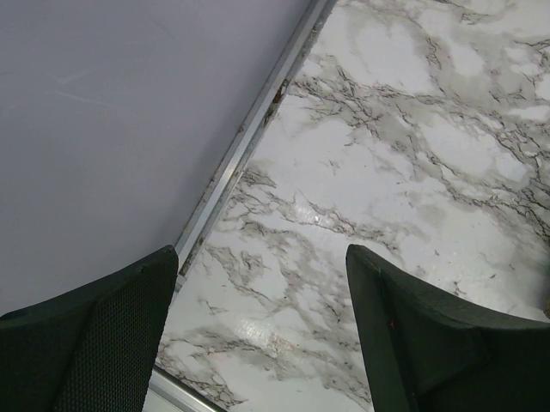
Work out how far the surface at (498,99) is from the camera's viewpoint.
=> Around 0.350 meters.
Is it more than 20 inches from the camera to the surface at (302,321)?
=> Nope
